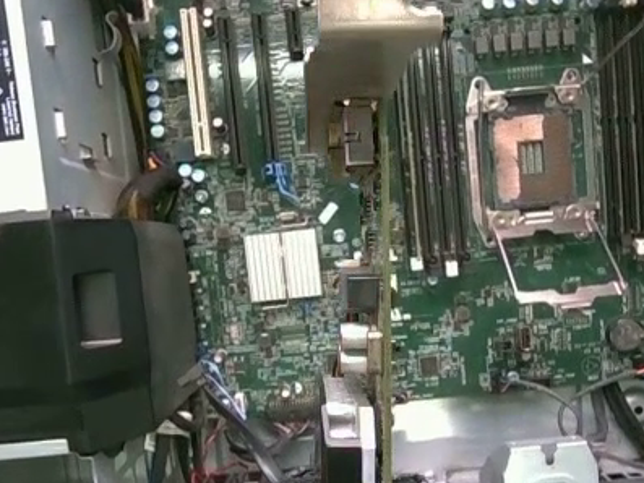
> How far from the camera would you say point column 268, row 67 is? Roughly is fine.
16 inches from the camera.
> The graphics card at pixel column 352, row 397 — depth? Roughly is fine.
I'd say 6 inches.
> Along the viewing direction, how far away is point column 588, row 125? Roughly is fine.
The depth is 16 inches.
